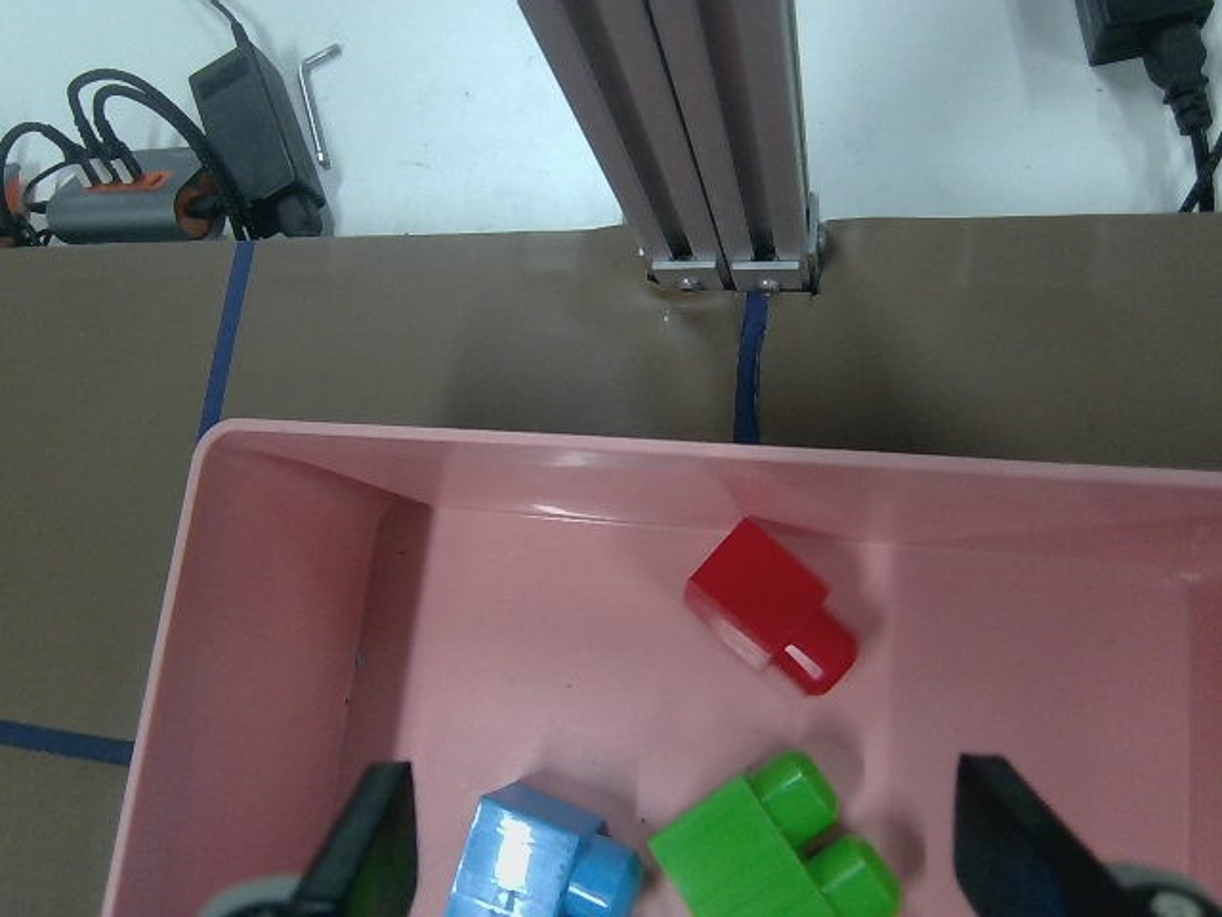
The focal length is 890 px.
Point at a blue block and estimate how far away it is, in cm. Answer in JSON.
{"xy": [541, 858], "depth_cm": 29.7}
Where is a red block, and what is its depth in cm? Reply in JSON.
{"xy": [753, 591], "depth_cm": 30.3}
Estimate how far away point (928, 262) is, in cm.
34.1
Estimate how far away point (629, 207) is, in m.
0.305
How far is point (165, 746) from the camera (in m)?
0.274
